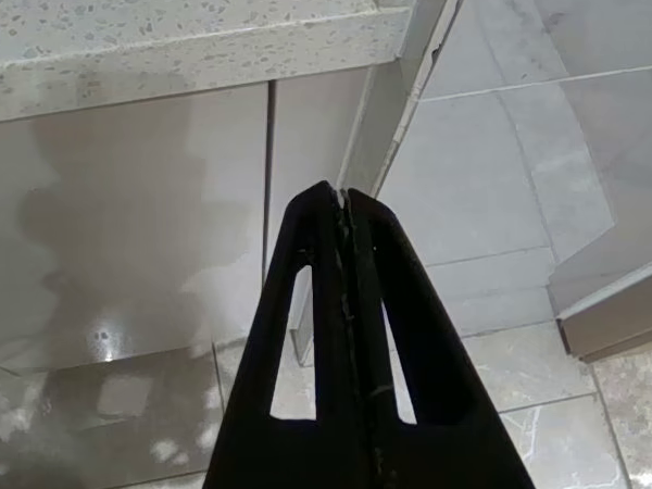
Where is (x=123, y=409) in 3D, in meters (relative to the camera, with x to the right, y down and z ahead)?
(-0.303, 0.245, 1.026)

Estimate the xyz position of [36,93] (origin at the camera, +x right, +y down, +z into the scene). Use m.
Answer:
(-0.124, -0.064, 0.292)

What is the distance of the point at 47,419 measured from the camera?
1.008 m

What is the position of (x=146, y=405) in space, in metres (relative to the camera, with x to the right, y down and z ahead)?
(-0.270, 0.241, 1.031)

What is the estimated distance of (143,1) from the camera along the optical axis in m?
0.285

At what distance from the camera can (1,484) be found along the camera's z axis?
980 mm

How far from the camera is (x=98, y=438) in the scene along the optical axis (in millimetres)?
1012

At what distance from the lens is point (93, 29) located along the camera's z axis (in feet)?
0.917

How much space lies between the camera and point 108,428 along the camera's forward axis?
1016 mm

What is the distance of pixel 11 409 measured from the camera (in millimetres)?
1004

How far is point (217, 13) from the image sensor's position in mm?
286

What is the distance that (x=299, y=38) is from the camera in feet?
0.982
